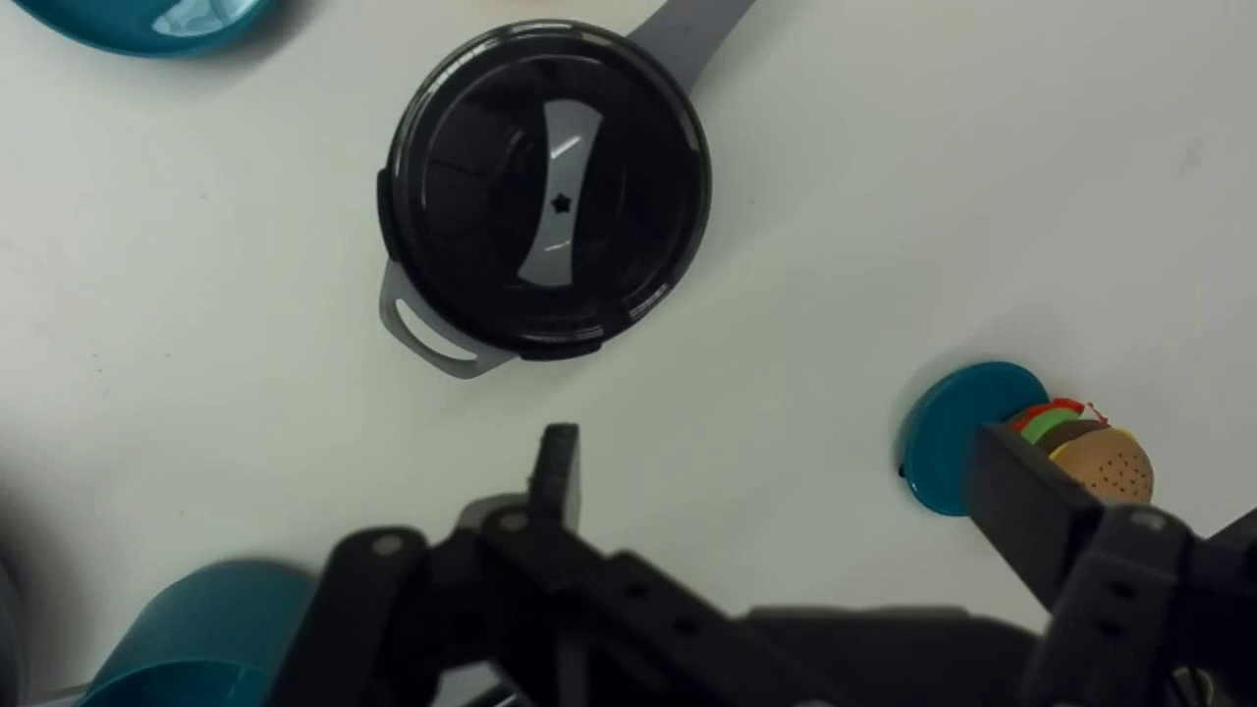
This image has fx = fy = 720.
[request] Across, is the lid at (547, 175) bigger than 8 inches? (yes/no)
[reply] No.
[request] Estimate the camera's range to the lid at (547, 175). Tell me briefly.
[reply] 9.5 inches, roughly.
